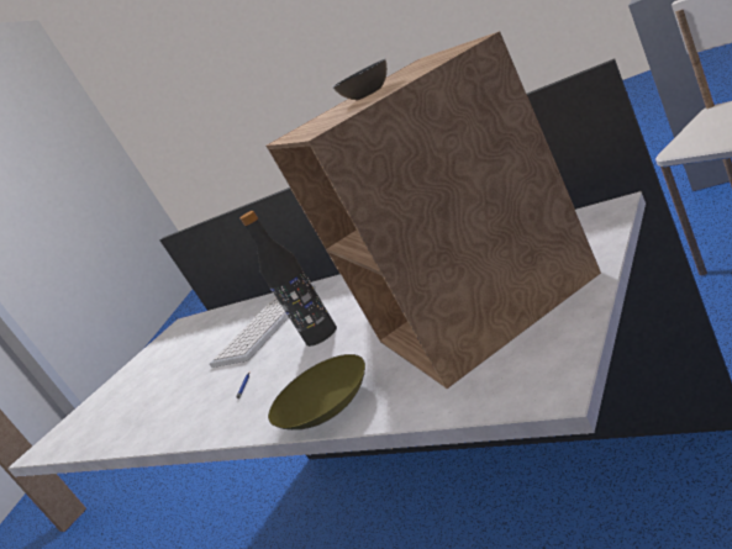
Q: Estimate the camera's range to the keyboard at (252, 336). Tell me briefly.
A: The depth of the keyboard at (252, 336) is 155 centimeters.
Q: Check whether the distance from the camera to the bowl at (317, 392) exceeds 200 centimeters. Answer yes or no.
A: no
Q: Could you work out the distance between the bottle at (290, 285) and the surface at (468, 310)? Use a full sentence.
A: The estimated distance from the surface at (468, 310) to the bottle at (290, 285) is 47 centimeters.
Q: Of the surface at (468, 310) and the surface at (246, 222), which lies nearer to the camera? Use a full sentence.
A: Of the two, the surface at (468, 310) and the surface at (246, 222), the one nearest the camera is the surface at (468, 310).
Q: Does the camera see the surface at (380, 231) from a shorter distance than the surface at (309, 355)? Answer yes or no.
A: yes
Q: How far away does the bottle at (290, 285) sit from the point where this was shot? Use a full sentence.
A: Relative to the camera, the bottle at (290, 285) sits at a depth of 131 centimeters.
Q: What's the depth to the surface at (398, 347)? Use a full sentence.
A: The picture puts the surface at (398, 347) at a depth of 114 centimeters.
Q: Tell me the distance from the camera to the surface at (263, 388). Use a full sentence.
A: In camera coordinates, the surface at (263, 388) has a depth of 130 centimeters.
